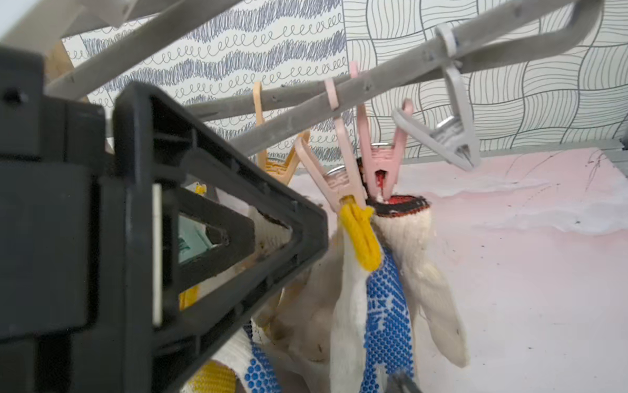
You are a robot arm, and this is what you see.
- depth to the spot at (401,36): 50 cm.
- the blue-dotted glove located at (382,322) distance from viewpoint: 22 cm.
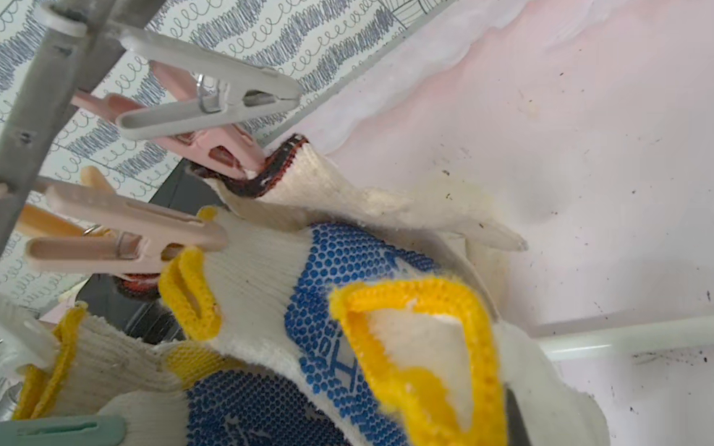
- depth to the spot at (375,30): 56 cm.
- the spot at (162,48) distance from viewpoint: 17 cm.
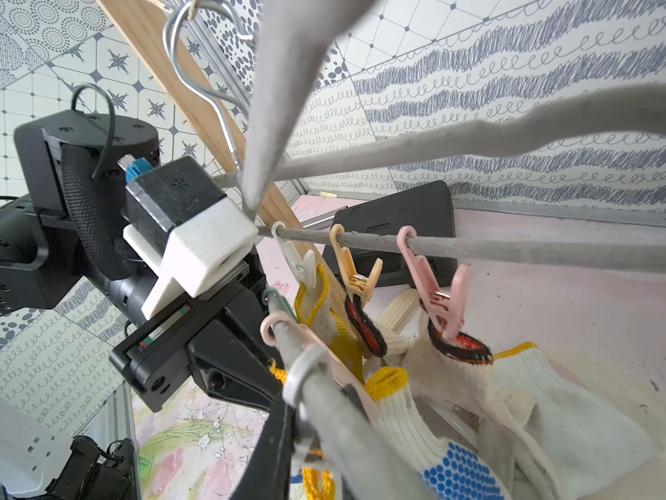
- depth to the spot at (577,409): 27 cm.
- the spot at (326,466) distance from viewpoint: 9 cm.
